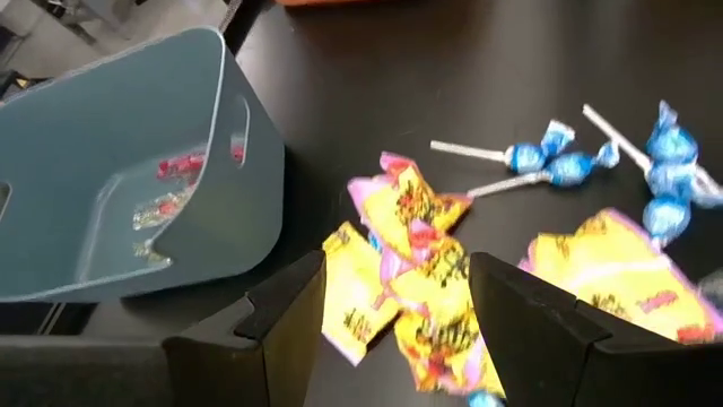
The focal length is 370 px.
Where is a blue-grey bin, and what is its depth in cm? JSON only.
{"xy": [162, 102], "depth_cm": 34.7}
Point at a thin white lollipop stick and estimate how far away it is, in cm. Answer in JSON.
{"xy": [606, 128], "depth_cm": 24.7}
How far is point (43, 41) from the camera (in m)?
3.229
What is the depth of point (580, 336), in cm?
6.0
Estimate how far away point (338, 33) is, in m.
0.410
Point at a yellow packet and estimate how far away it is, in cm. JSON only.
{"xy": [355, 320], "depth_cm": 25.0}
